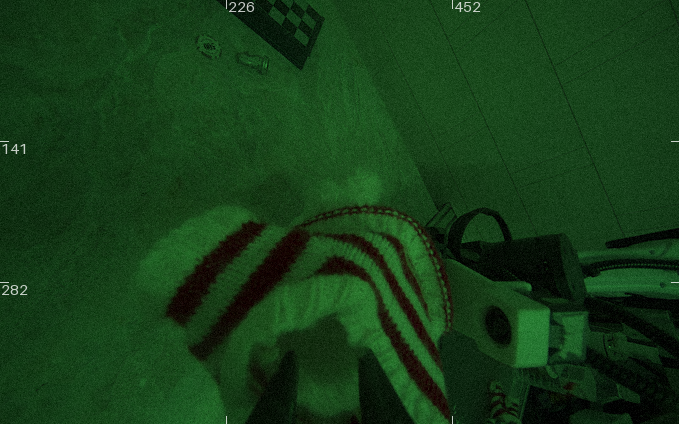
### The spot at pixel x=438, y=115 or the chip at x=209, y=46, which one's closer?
chip at x=209, y=46

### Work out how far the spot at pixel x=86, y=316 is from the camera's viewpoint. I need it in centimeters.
26.4

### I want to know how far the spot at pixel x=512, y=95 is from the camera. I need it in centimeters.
51.6

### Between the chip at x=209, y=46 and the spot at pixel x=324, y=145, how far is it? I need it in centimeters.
25.3

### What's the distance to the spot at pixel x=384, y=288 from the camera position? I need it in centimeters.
10.2

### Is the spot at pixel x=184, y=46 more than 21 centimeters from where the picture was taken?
yes

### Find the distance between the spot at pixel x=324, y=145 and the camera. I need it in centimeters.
50.3

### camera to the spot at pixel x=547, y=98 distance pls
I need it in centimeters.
48.2

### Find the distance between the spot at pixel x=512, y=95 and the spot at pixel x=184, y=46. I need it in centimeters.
65.0

